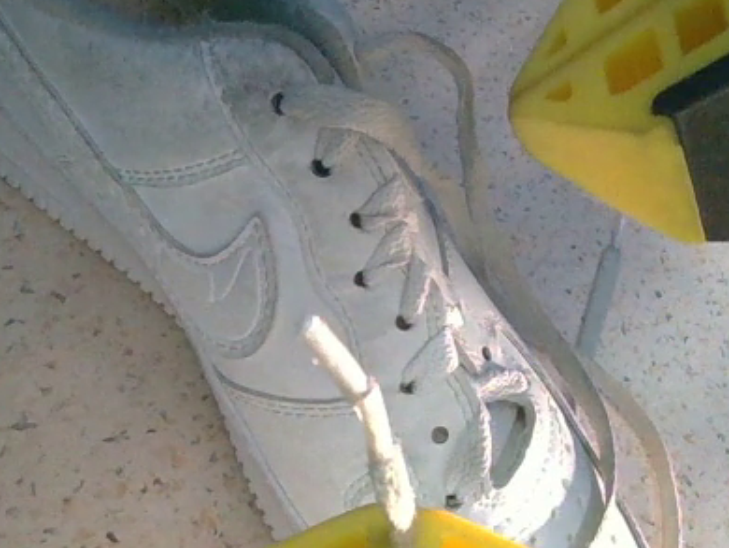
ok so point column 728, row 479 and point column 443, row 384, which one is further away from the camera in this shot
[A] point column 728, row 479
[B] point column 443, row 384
A
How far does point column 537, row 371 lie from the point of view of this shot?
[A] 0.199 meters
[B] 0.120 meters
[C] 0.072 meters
A
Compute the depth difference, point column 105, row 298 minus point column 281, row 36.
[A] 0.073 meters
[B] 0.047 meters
A
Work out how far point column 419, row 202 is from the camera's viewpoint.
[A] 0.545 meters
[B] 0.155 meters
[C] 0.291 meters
B
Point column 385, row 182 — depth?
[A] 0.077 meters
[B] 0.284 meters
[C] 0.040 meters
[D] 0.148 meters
D
